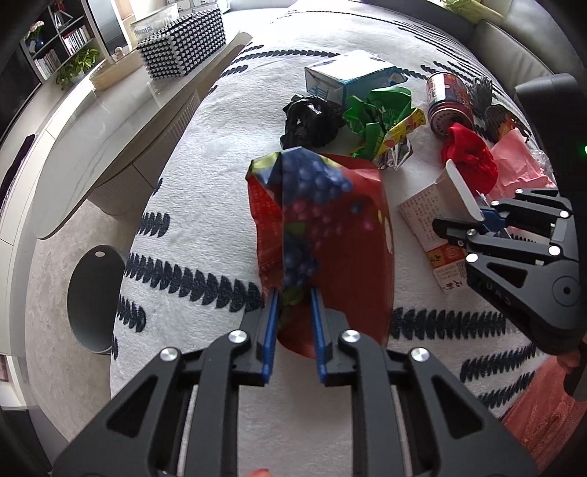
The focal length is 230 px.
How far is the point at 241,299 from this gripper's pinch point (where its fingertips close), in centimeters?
5.4

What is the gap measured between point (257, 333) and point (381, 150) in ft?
0.559

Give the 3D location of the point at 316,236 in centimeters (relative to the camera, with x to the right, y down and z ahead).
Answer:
(1.1, -0.1, 11.2)

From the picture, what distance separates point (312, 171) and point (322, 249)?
0.040 meters

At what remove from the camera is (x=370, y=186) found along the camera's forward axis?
0.124 meters

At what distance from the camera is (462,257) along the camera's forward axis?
13.9 cm

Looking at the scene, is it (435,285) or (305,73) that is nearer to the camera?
(435,285)

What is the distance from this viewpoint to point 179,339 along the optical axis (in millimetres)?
153

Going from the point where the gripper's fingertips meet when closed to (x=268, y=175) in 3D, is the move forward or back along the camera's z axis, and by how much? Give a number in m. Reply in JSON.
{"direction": "back", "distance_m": 0.026}

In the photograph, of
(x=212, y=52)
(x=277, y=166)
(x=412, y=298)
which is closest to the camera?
(x=277, y=166)

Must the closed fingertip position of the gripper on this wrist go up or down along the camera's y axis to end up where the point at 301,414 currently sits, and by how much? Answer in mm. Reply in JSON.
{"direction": "down", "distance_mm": 102}

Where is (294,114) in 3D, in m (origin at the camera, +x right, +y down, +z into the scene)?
(0.000, -0.116, 0.189)

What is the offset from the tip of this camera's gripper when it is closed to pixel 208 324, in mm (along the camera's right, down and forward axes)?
(-68, 33, 28)

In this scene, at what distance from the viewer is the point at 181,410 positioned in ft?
0.163

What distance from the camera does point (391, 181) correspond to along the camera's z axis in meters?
0.205

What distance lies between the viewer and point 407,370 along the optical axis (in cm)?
6.0

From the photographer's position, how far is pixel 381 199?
0.432 feet

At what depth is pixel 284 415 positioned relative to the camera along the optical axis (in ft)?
0.440

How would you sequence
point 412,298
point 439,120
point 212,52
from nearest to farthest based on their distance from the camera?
point 412,298 → point 439,120 → point 212,52

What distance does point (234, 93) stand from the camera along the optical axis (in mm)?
260

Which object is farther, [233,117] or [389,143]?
[233,117]

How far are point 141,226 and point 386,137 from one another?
256mm

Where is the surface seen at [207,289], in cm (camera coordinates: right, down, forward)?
(-7.0, 4.1, 16.8)

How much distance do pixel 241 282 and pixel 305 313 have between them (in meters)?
0.071

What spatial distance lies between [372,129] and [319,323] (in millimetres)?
164

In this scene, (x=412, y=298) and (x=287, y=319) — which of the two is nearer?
(x=287, y=319)

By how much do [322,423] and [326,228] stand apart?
15.3 centimetres
